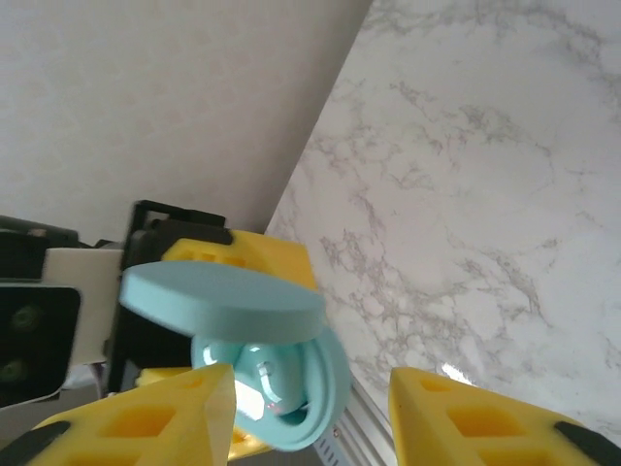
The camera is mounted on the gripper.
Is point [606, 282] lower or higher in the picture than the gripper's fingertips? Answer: Point [606, 282] is higher in the picture.
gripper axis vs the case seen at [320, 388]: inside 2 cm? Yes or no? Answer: Yes
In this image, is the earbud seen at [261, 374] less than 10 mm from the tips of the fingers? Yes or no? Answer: No
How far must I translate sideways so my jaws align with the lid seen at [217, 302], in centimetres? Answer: Probably 2.0 cm to the left.
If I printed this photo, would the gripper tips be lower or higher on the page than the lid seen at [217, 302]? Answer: The gripper tips are lower in the photo.
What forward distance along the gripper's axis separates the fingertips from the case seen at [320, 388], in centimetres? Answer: 0.6 cm or so.
